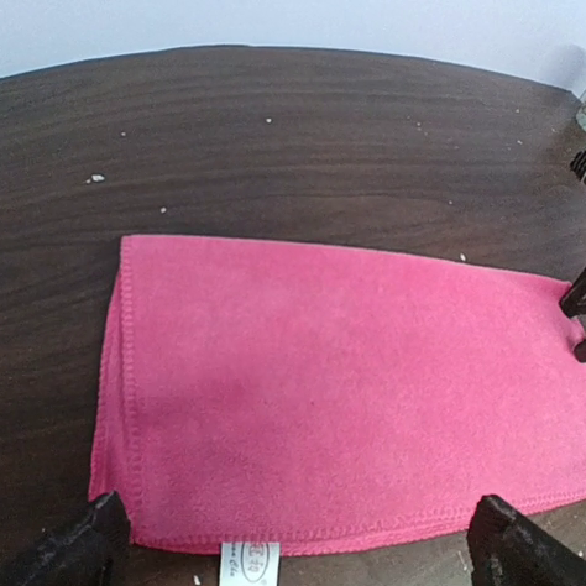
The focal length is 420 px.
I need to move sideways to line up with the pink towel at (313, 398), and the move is 0.7 centimetres to the right.
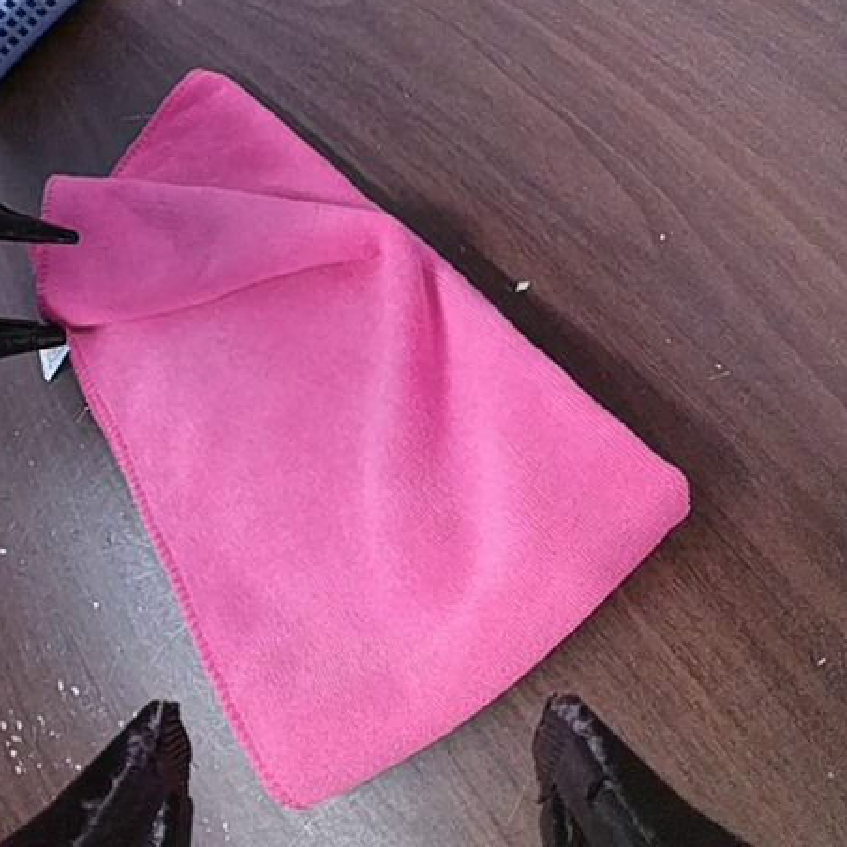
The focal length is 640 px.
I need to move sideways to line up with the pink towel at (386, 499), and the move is 0.9 centimetres to the right.
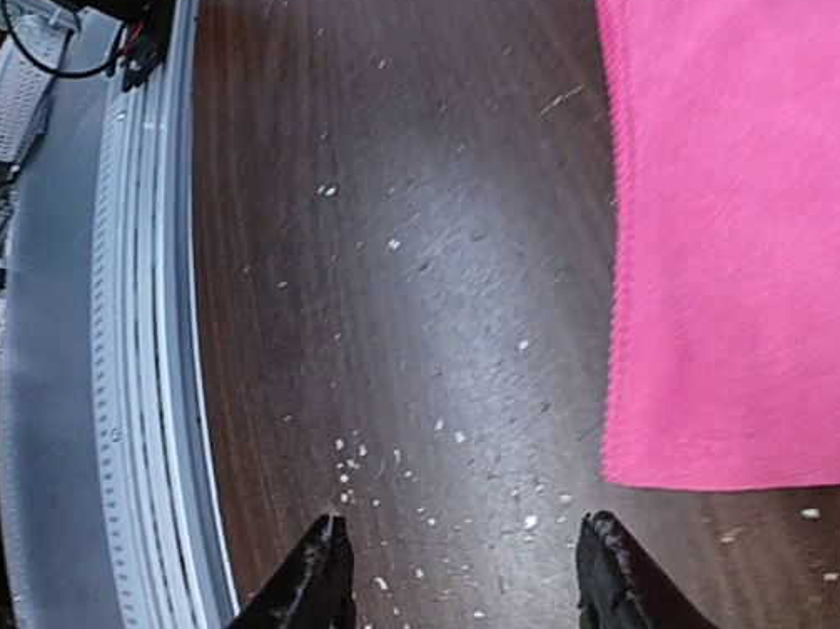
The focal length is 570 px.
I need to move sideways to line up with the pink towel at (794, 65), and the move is 10.0 centimetres to the right.
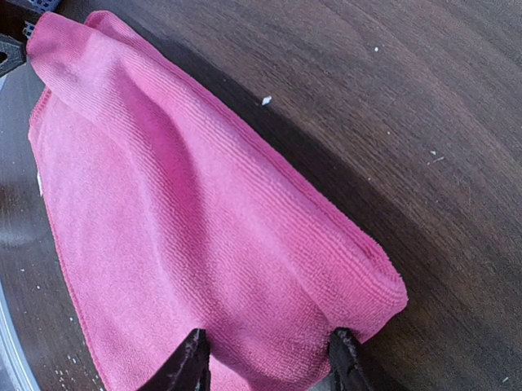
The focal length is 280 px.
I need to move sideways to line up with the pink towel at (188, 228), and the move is 3.1 centimetres to the left.
